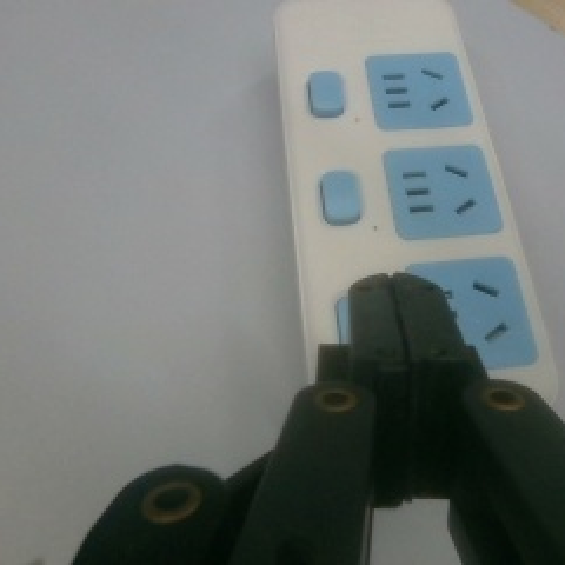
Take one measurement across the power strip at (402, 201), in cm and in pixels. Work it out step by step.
Physical size ≈ 7.1 cm
Endpoints: (294, 212), (505, 191)
Apparent size = √((505 − 294)² + (212 − 191)²) = 212 px
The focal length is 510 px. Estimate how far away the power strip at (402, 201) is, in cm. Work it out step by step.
Distance = focal length × physical size ÷ apparent size = 510 × 7.1 ÷ 212 = 17.1 cm
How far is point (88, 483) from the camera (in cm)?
15.4
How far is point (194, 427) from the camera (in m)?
0.162
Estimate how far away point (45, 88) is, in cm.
20.9
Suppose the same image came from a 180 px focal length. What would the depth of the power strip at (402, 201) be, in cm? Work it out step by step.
Distance = focal length × physical size ÷ apparent size = 180 × 7.1 ÷ 212 = 6.0 cm
